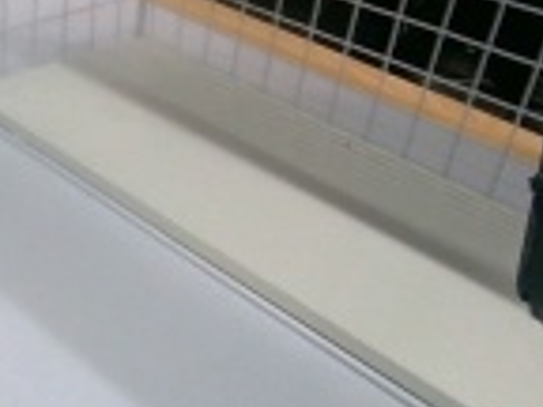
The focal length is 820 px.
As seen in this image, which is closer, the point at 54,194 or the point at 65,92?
the point at 54,194

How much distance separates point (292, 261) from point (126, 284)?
78 millimetres

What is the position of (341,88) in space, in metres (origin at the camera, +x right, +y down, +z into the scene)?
(0.045, -0.078, 0.566)

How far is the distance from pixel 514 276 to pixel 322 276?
3.69 inches

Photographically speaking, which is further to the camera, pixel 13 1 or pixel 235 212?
pixel 13 1

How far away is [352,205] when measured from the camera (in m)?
0.443

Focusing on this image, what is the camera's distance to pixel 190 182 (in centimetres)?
43.2

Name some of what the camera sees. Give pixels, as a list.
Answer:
- white wire rack (458,13)

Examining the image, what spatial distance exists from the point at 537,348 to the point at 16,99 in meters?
0.303

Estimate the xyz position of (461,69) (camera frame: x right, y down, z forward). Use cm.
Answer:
(14.2, -10.4, 65.6)

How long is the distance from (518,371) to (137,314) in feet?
0.514

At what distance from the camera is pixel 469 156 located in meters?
0.517

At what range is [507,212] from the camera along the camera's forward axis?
1.520ft

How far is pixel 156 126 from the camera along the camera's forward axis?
0.476m

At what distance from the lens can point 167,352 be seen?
34.6 cm

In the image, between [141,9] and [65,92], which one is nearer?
[65,92]

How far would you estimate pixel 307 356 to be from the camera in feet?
1.187

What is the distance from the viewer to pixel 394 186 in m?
0.466
